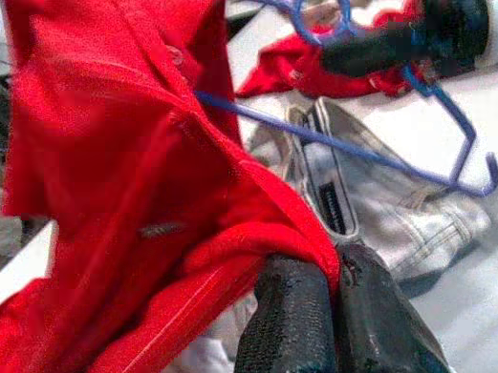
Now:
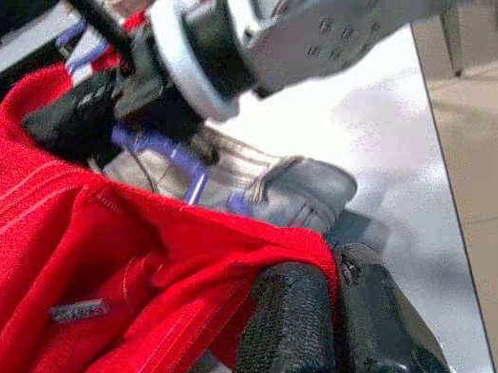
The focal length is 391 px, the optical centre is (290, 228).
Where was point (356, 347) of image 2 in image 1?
on the gripper
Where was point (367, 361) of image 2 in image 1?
on the gripper
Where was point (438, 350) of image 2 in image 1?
on the gripper
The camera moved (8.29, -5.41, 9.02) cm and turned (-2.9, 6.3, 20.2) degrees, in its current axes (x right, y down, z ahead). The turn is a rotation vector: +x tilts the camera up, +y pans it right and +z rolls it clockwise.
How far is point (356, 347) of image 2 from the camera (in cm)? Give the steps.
In image 1: it moves with the camera, so can't triangulate
Depth by eye ≈ 6.2 cm
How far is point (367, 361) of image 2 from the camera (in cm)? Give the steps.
In image 1: it moves with the camera, so can't triangulate
Depth by eye ≈ 5.9 cm
